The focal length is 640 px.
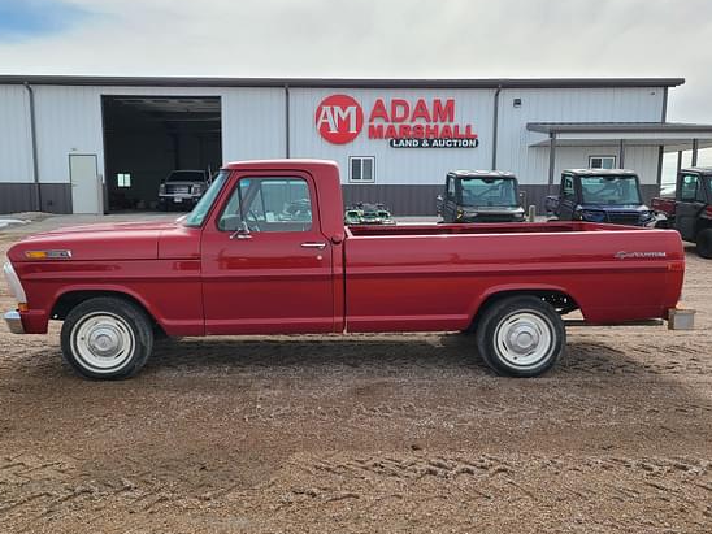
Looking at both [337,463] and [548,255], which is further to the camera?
[548,255]

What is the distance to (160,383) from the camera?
5.57m

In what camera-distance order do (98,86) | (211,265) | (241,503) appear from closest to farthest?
(241,503), (211,265), (98,86)

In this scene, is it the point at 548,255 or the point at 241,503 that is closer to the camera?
the point at 241,503

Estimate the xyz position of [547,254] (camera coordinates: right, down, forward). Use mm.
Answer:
(1684, -114, 5708)

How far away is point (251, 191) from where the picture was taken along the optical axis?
5.59 meters

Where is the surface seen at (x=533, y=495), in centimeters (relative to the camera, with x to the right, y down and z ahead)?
(102, 131, 371)

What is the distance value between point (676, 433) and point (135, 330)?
4361mm

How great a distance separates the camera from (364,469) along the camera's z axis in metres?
3.99

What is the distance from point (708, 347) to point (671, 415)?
245 cm

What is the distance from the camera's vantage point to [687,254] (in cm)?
1539

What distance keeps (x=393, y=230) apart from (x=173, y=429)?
325 cm

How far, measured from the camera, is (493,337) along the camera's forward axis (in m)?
5.77

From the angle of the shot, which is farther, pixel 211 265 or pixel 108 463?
pixel 211 265

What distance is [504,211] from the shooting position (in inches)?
598

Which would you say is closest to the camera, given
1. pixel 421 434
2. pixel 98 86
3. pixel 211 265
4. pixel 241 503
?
pixel 241 503

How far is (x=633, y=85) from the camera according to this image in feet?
85.8

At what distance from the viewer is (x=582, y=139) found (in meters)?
24.2

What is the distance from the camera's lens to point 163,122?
37127 millimetres

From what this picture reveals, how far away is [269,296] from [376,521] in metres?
2.58

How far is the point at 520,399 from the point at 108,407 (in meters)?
3.31

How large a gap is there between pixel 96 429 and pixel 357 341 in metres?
3.16

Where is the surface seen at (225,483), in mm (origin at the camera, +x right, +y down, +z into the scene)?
(-779, 1294, 3786)
